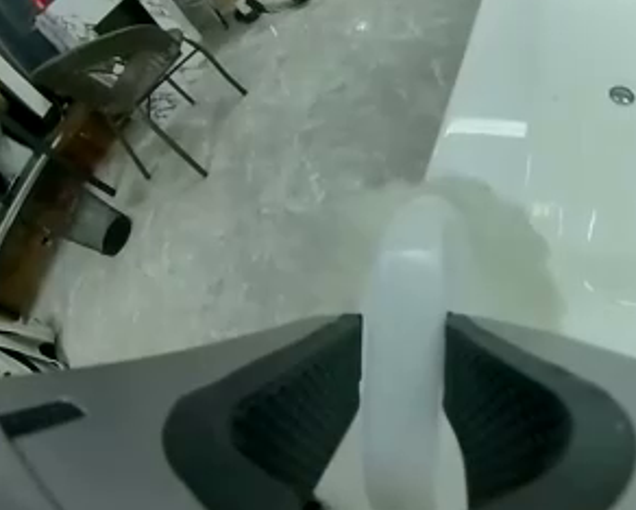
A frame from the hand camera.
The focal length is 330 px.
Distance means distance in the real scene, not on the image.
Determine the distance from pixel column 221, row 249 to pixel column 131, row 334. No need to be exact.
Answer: 470 mm
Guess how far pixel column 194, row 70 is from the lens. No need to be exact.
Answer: 1730 mm
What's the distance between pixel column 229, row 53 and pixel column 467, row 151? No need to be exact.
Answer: 1884 mm
